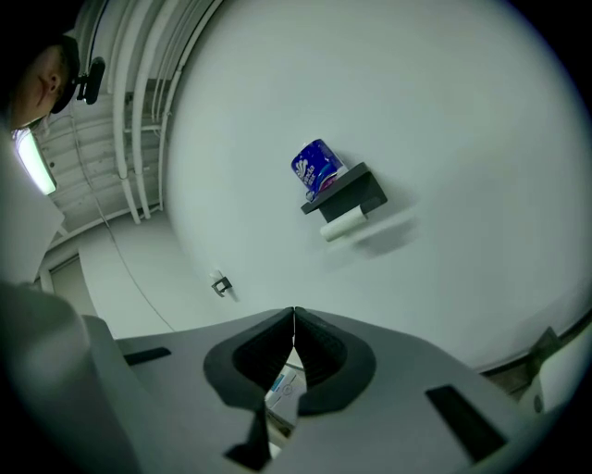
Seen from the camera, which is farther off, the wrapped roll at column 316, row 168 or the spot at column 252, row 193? The spot at column 252, row 193.
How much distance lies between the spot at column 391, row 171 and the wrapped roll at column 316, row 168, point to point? 6.9 inches.
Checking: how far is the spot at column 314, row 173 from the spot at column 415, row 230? 10.9 inches.
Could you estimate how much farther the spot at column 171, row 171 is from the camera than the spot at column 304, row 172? 31.5 inches.
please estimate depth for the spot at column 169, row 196 54.2 inches.
